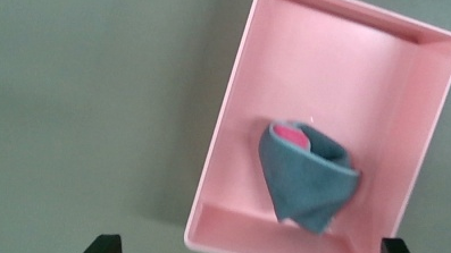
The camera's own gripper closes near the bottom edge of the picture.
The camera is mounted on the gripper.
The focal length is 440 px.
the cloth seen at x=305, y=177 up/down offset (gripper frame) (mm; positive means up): -97
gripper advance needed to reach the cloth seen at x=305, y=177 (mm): 378
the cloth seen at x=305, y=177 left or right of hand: right
